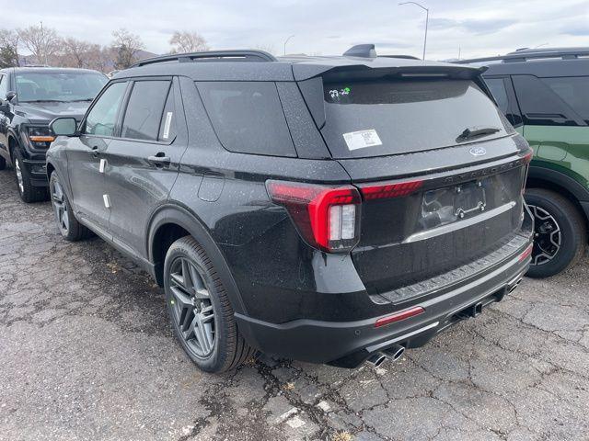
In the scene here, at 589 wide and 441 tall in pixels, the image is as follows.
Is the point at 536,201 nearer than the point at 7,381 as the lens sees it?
No

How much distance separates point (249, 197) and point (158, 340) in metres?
1.55

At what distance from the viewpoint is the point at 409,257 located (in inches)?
83.7

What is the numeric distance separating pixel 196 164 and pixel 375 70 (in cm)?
104

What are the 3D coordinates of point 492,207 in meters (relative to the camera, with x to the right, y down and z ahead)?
(1.09, -0.07, 2.54)

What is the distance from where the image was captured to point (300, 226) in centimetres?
196

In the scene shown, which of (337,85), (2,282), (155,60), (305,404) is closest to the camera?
(337,85)

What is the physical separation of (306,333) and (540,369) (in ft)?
5.40

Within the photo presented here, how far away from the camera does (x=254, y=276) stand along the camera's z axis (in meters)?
2.17

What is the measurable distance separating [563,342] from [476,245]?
4.13 ft

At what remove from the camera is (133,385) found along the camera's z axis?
269cm

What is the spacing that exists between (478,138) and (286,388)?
5.74ft

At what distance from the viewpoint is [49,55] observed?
68000 millimetres

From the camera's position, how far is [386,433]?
230 cm

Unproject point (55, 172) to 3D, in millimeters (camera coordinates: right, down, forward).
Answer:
(-2528, -512, 4898)

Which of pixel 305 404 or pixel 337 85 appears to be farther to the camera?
pixel 305 404

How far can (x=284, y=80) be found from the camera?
2.15m

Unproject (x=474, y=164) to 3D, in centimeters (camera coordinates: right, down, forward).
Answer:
(89, -28, 230)

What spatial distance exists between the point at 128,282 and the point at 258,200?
95.9 inches

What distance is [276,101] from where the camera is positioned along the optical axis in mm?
2180

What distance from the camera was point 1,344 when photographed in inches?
123

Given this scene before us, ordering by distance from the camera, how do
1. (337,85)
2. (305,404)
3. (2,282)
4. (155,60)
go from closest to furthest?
1. (337,85)
2. (305,404)
3. (155,60)
4. (2,282)

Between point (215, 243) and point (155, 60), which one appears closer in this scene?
point (215, 243)
